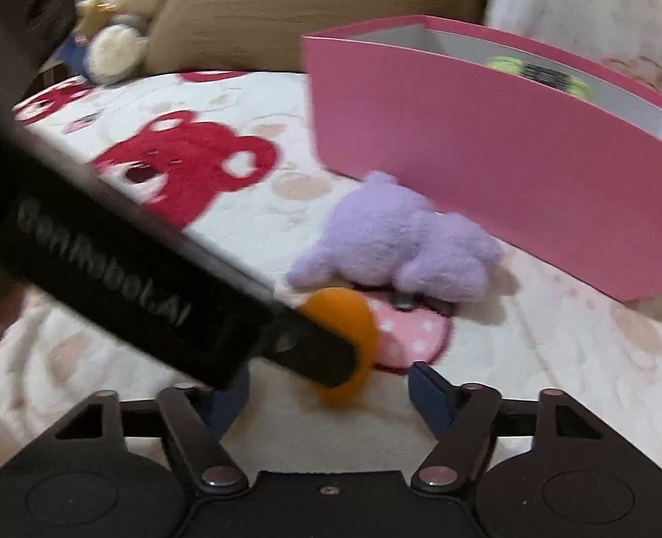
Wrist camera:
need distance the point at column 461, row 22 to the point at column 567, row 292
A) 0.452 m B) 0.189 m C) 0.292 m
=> C)
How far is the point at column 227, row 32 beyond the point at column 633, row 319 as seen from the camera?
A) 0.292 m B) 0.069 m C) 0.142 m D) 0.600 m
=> A)
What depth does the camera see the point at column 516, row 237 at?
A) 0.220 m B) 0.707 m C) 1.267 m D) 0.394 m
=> A)
